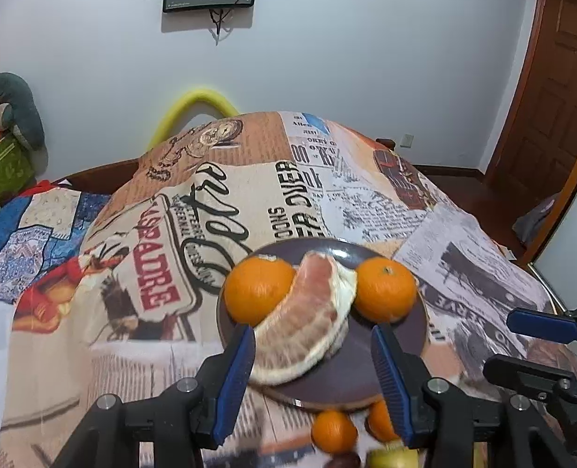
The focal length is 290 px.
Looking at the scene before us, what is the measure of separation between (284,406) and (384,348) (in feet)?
0.441

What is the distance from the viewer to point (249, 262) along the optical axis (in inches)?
9.31

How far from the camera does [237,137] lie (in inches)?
21.21

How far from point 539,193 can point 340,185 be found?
1899 mm

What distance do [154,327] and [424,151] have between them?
200.9 cm

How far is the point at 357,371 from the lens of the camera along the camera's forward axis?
211mm

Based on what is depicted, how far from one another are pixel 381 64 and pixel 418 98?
34.9cm

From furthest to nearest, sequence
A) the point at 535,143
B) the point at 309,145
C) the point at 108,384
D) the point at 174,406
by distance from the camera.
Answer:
the point at 535,143 → the point at 309,145 → the point at 108,384 → the point at 174,406

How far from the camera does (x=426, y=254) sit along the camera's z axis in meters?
0.334

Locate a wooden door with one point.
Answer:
(558, 73)

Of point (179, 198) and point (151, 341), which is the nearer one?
point (151, 341)

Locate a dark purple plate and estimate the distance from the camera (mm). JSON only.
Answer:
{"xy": [361, 370], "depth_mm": 211}

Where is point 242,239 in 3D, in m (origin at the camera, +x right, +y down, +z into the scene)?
(-0.057, 0.006, 0.356)

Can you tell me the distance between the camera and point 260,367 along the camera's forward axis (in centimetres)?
18.1

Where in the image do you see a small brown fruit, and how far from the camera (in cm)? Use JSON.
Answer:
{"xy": [343, 463], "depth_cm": 14.1}

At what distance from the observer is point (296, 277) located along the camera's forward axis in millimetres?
219

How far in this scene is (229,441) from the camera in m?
0.160

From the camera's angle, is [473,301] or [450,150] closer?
[473,301]

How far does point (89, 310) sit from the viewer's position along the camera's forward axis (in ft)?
0.746

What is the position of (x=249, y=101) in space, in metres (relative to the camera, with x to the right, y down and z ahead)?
(-0.205, -0.661, 1.319)

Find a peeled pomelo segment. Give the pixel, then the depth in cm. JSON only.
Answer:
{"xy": [310, 321], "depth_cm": 20.4}
